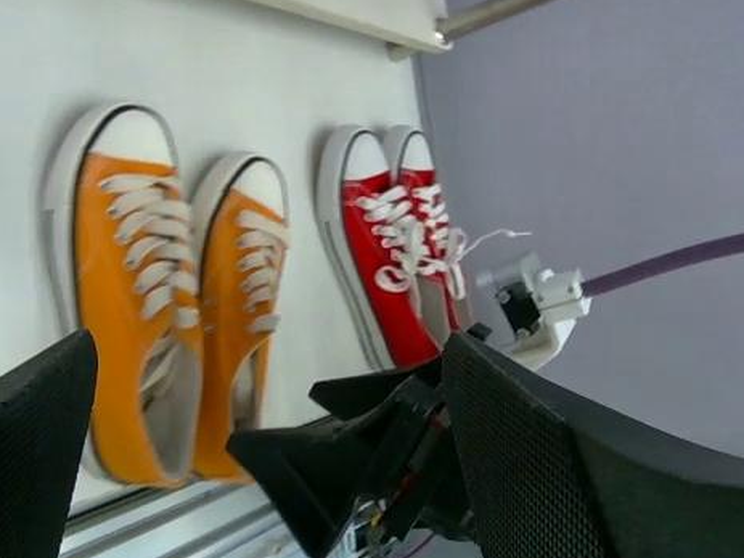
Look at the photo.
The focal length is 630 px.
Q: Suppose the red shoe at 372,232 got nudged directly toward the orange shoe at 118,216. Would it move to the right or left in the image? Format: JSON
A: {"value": "left"}
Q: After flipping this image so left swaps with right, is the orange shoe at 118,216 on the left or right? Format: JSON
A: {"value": "right"}
